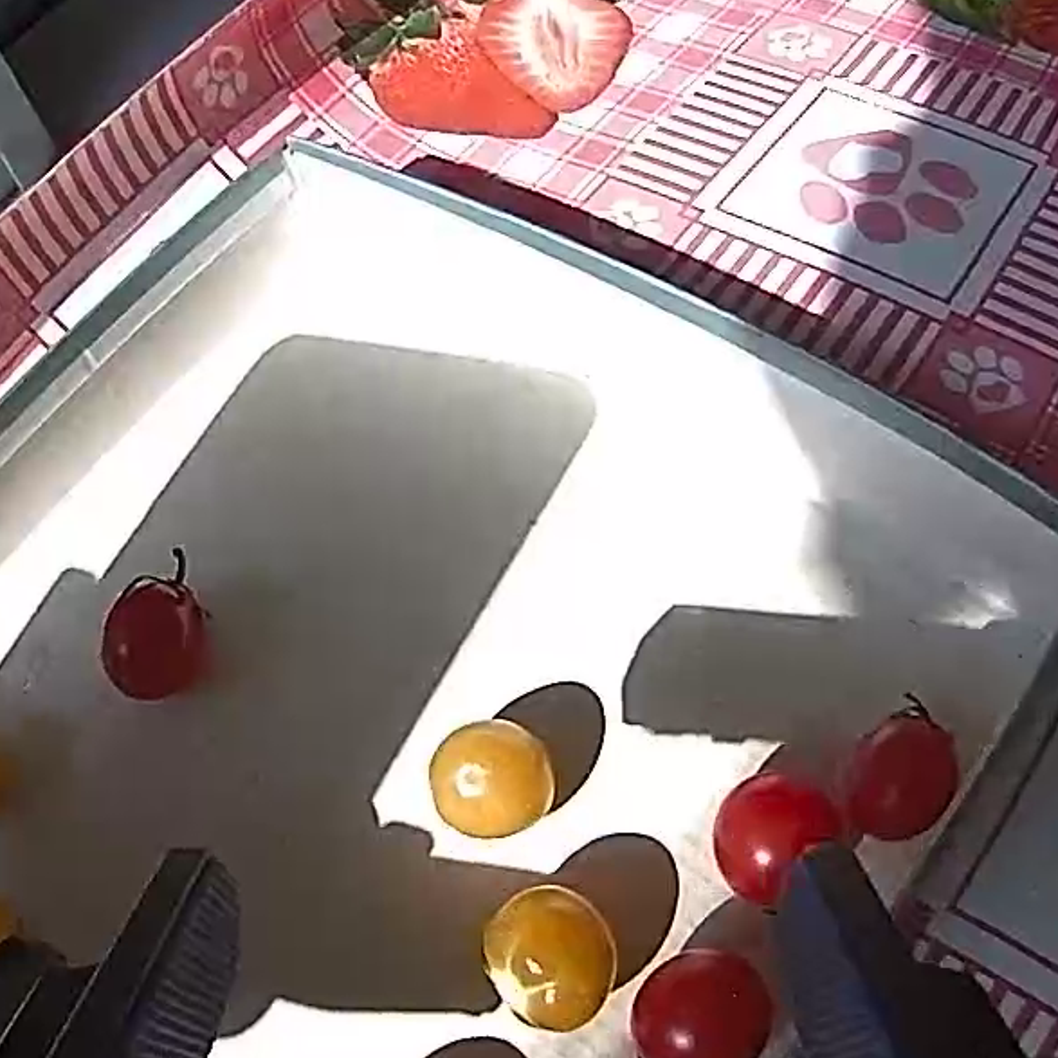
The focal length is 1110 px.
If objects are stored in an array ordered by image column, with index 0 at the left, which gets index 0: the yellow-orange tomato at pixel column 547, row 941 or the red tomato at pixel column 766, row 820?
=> the yellow-orange tomato
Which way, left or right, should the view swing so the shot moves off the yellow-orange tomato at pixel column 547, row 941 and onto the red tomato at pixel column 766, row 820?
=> right
